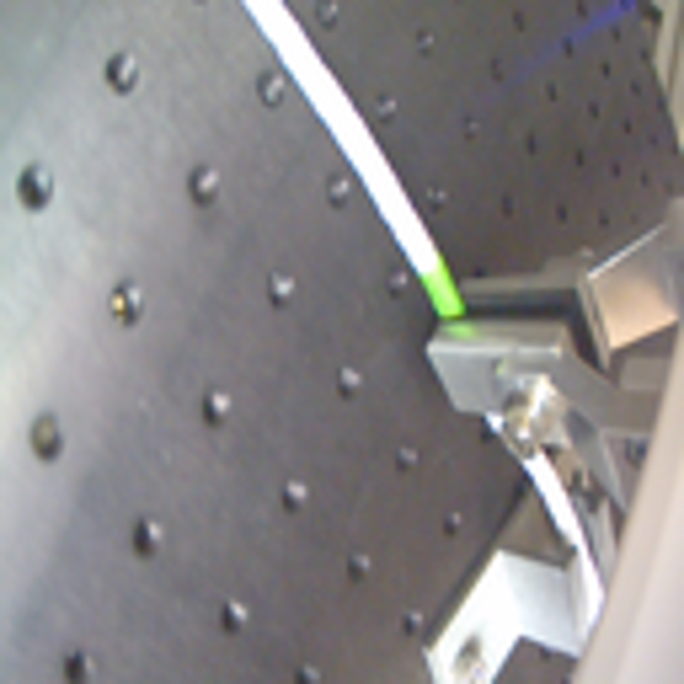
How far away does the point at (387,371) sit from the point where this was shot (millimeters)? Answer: Maybe 143 millimeters.
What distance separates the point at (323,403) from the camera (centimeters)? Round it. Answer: Looks like 13 centimeters.
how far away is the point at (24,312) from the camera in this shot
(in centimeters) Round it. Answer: That's 9 centimeters.
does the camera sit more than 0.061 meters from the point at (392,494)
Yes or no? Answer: yes
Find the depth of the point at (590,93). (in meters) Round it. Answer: Depth: 0.22 meters.
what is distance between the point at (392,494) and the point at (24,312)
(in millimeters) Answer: My estimate is 95 millimeters.
